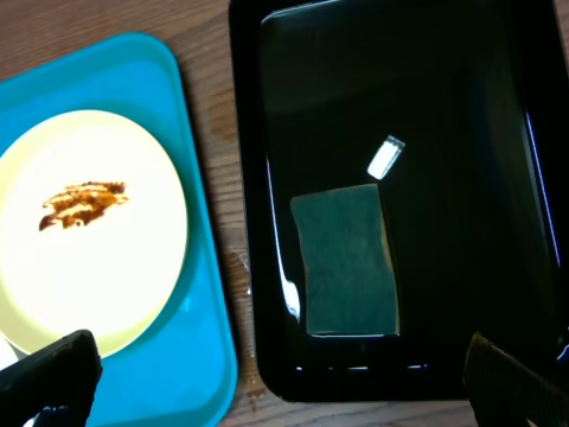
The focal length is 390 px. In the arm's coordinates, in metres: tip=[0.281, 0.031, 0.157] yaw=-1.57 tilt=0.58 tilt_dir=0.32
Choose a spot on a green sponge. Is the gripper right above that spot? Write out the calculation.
Green sponge: pixel (352, 308)
Where the gripper would land: (331, 294)
Offset right in the image: about 0.013 m
Offset up in the image: about -0.009 m
Image right, in the arm's axes = (cos(yaw), sin(yaw)) = (cos(-1.57), sin(-1.57)) = (0.001, -1.000)
Image up, in the arm's axes = (-sin(yaw), cos(yaw)) = (1.000, 0.001)
Move = offset right * image right + offset up * image up = 0.013 * (0.001, -1.000) + (-0.009) * (1.000, 0.001) = (-0.009, -0.013) m
New position = tip + move = (0.281, 0.031) + (-0.009, -0.013) = (0.272, 0.018) m
Distance to move = sqrt((-0.009)^2 + (-0.013)^2) = 0.016 m
Lined up (within 0.02 m)? 0.016 < 0.02, so yes
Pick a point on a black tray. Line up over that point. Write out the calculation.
Black tray: pixel (305, 154)
Where the gripper would land: (331, 294)
Offset right in the image: about -0.018 m
Offset up in the image: about 0.095 m
Image right, in the arm's axes = (cos(yaw), sin(yaw)) = (cos(-1.57), sin(-1.57)) = (0.001, -1.000)
Image up, in the arm's axes = (-sin(yaw), cos(yaw)) = (1.000, 0.001)
Move = offset right * image right + offset up * image up = -0.018 * (0.001, -1.000) + 0.095 * (1.000, 0.001) = (0.095, 0.018) m
New position = tip + move = (0.281, 0.031) + (0.095, 0.018) = (0.376, 0.049) m
Distance to move = sqrt(0.095^2 + 0.018^2) = 0.097 m
Lined up before moving (within 0.02 m)? 0.097 >= 0.02, so no
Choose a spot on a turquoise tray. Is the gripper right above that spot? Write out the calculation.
Turquoise tray: pixel (171, 377)
Where the gripper would land: (331, 294)
Offset right in the image: about -0.116 m
Offset up in the image: about -0.062 m
Image right, in the arm's axes = (cos(yaw), sin(yaw)) = (cos(-1.57), sin(-1.57)) = (0.001, -1.000)
Image up, in the arm's axes = (-sin(yaw), cos(yaw)) = (1.000, 0.001)
Move = offset right * image right + offset up * image up = -0.116 * (0.001, -1.000) + (-0.062) * (1.000, 0.001) = (-0.062, 0.116) m
New position = tip + move = (0.281, 0.031) + (-0.062, 0.116) = (0.219, 0.147) m
Distance to move = sqrt((-0.062)^2 + 0.116^2) = 0.132 m
Lined up (within 0.02 m)? 0.132 >= 0.02, so no
